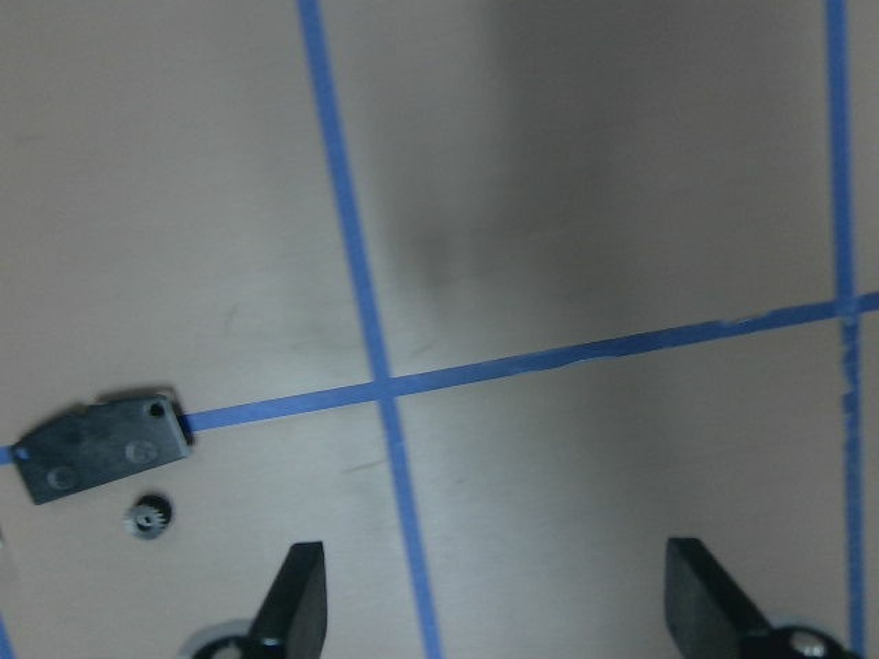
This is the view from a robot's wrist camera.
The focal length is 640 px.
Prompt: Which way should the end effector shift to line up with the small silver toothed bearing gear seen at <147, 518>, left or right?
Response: Left!

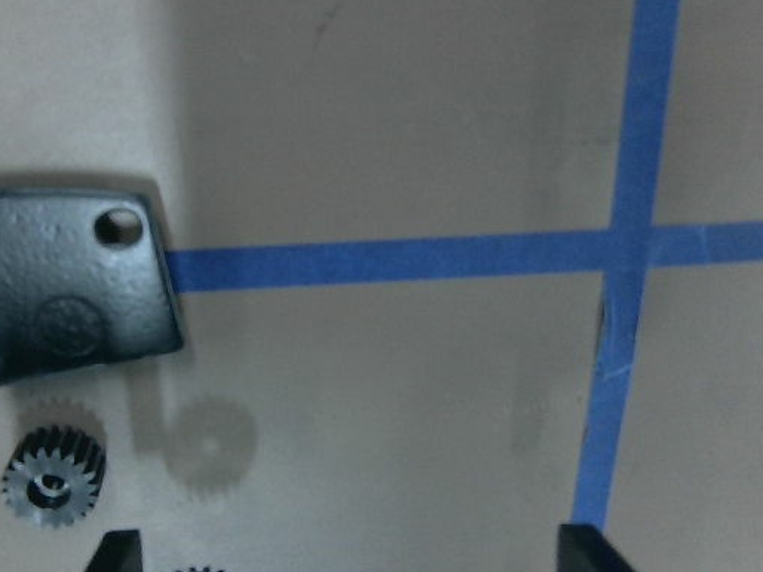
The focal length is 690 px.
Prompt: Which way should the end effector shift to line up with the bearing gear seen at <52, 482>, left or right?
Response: Left!

